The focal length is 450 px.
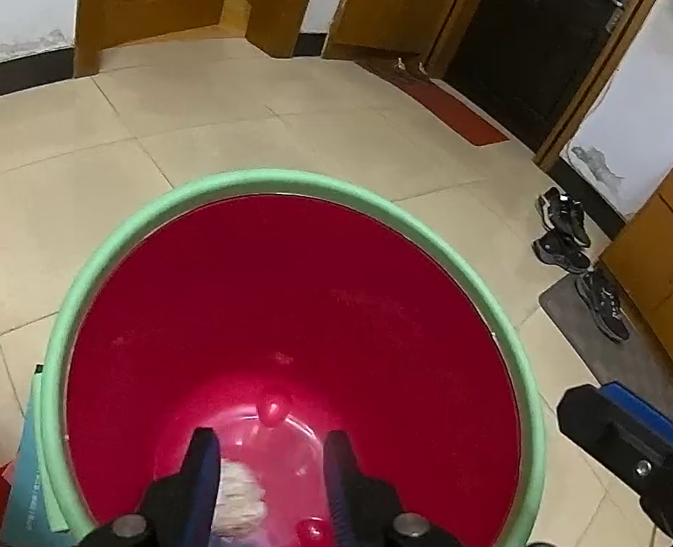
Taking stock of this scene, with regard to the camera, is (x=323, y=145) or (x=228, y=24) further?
(x=228, y=24)

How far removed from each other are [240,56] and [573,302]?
63.04 inches

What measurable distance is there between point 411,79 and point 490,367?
2.28 metres

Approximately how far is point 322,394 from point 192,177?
85.5 cm

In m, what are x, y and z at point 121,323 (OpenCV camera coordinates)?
(-0.117, 0.025, 0.222)

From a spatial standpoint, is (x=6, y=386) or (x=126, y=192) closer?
(x=6, y=386)

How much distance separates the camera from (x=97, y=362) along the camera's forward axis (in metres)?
0.20

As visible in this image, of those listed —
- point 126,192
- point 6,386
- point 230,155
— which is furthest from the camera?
point 230,155

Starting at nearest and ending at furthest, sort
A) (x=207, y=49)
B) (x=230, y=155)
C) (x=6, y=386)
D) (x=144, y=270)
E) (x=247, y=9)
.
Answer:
(x=144, y=270), (x=6, y=386), (x=230, y=155), (x=207, y=49), (x=247, y=9)

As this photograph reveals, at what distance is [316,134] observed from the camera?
1.44m

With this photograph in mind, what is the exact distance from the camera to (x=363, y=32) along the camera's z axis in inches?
78.92

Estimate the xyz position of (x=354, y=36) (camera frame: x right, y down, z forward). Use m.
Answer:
(0.121, -1.179, 1.996)

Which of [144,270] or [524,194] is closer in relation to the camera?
[144,270]

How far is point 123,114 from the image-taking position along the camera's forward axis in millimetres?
1190

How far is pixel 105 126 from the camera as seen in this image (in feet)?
3.70

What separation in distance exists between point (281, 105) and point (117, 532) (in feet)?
5.24

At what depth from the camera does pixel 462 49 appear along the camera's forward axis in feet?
7.65

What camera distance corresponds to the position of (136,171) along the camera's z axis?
1040 mm

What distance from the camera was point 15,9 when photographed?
93.0cm

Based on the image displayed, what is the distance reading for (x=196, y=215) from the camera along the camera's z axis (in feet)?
0.76

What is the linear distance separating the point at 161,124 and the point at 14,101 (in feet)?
1.74

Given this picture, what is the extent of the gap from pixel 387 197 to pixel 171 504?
1.30 m

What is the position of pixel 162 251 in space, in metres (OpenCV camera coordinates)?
(-0.092, -0.013, 0.225)
